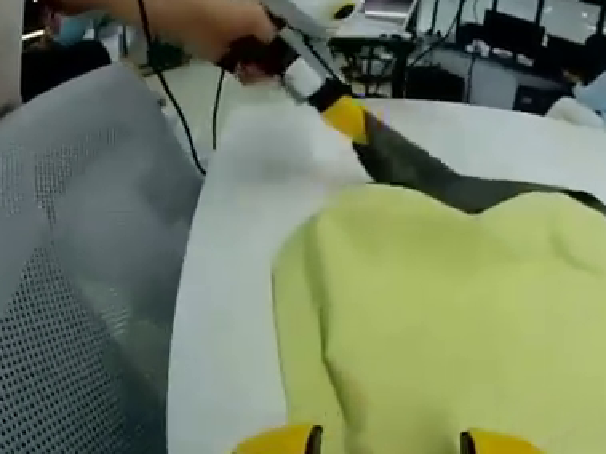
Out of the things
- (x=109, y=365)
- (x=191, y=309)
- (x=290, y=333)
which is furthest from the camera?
(x=191, y=309)

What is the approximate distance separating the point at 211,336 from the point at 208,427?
0.058 m

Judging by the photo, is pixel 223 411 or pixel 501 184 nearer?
pixel 223 411

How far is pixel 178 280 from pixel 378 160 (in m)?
0.192

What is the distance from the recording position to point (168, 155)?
311 millimetres

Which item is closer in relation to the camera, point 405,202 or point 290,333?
point 290,333

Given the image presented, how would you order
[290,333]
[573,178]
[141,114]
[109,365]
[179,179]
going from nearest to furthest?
[109,365], [290,333], [141,114], [179,179], [573,178]

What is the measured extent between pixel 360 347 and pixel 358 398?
0.105ft

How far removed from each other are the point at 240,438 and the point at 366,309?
0.346 feet

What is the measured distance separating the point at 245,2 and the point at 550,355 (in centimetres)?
37.9

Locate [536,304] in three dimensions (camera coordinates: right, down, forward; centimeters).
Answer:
(15.9, 5.1, 18.8)

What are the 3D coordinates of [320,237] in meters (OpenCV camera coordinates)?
(0.012, 0.007, 0.222)

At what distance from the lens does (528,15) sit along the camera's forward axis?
314.9cm

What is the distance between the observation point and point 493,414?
0.131 meters

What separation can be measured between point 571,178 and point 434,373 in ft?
1.293

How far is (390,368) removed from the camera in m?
0.163

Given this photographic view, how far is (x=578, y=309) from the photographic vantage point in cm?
17.9

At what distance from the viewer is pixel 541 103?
1759 mm

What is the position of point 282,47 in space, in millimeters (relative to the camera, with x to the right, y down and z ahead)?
(-27, -161, 274)

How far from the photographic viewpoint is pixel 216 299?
0.216 metres

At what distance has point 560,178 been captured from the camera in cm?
35.8

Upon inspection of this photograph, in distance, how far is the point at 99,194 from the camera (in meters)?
0.194

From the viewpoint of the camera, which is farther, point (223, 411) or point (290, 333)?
point (290, 333)
